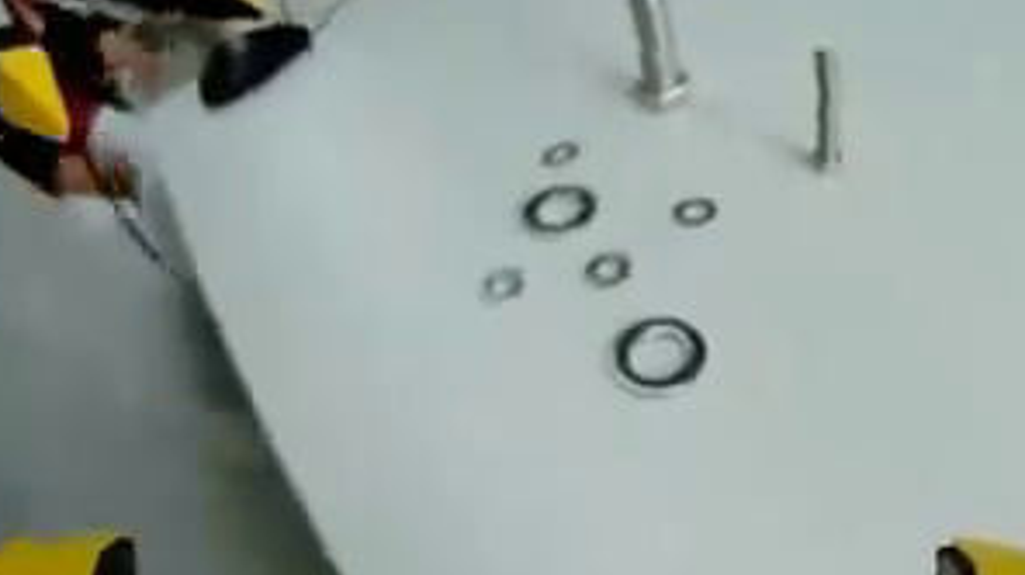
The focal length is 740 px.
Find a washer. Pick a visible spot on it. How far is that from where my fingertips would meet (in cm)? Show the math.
Where the fingertips would meet: pixel (521, 571), depth ≈ 12.5 cm
Washer: pixel (656, 355), depth ≈ 25.5 cm
Ahead = object depth - fingertip depth = 25.5 - 12.5 = 13.0 cm
Right of the fingertips ≈ 5.1 cm
Down from the fingertips ≈ -1.9 cm
Total distance = √(ahead² + right² + down²) = √(13.0² + 5.1² + (-1.9)²) = 14.1 cm
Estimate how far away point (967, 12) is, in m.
0.385
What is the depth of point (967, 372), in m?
0.210
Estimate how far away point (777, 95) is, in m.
0.361
